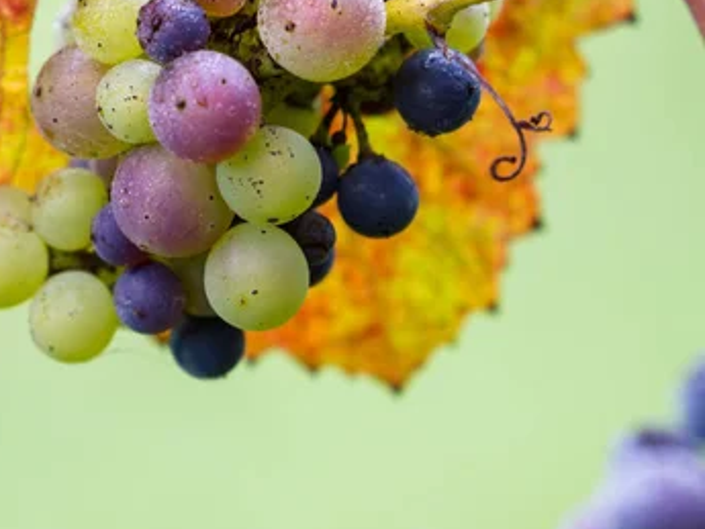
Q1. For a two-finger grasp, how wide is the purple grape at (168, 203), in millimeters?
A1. 13 mm

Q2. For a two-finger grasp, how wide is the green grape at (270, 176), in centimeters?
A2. 1.1 cm

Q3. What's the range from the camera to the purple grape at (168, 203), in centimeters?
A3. 22.4 cm

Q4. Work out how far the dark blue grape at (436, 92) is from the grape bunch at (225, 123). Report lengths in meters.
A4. 0.024 m

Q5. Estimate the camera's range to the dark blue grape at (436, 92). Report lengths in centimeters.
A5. 22.5 cm

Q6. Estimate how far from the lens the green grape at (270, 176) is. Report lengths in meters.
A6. 0.221 m

